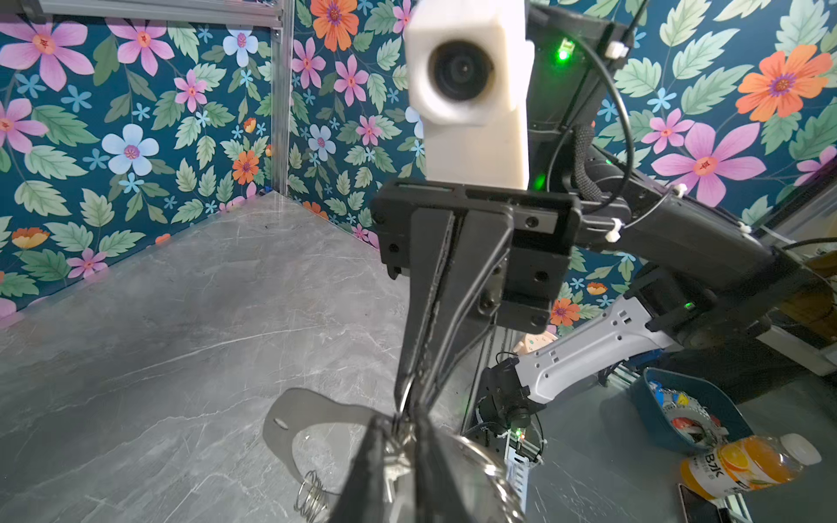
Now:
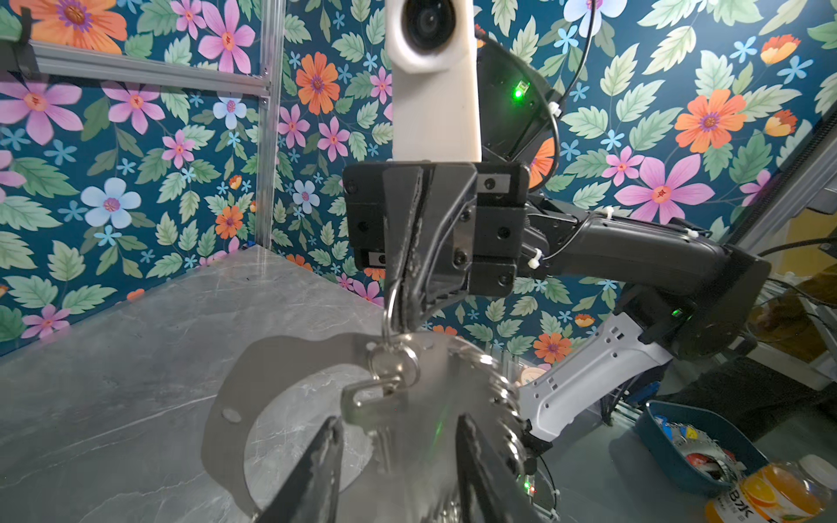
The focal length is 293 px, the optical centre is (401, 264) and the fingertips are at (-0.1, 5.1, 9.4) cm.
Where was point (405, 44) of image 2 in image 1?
[432, 94]
